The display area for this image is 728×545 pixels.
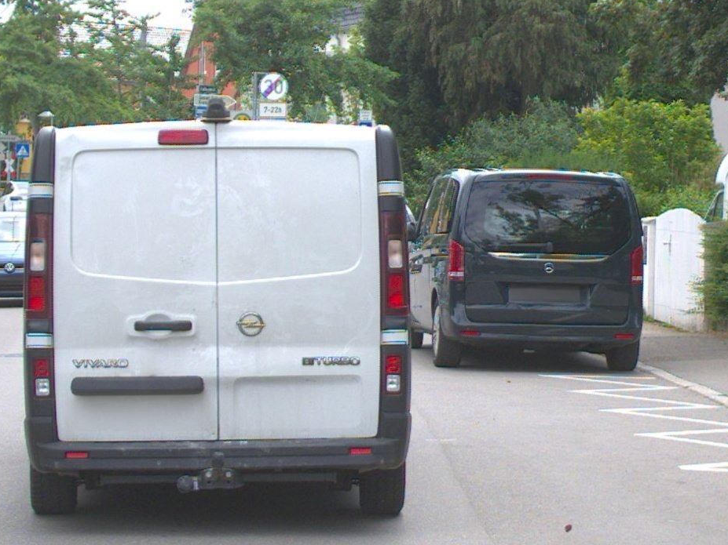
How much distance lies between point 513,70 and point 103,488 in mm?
47099

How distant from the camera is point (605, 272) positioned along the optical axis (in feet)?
79.4

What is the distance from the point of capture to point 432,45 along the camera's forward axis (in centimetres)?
6210

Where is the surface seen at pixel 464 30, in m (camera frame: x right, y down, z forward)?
(2.22, -5.35, 59.63)

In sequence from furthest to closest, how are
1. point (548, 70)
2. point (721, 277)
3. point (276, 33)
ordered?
point (548, 70) > point (276, 33) > point (721, 277)

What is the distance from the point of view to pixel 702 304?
33.9 m

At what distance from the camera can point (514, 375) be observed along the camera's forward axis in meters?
23.8

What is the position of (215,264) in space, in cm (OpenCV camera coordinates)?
(-67, -3, 1219)

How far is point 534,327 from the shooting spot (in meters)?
24.2

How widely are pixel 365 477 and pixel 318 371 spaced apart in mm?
523

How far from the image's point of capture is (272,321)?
12.2 m

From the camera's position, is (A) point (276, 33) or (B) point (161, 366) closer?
(B) point (161, 366)

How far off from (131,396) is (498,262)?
478 inches

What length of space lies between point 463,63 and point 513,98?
71.3 inches

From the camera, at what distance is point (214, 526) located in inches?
504

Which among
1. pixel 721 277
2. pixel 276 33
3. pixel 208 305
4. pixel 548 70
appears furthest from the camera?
pixel 548 70

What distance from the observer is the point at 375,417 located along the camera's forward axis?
12.2 metres

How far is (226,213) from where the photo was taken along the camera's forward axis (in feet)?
40.0

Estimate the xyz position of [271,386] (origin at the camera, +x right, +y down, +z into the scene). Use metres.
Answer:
(-0.42, 0.51, 12.21)

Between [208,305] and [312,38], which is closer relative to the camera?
[208,305]

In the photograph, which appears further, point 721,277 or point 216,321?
point 721,277

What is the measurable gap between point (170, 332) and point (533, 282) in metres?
12.3

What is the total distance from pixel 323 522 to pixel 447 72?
49.5 metres
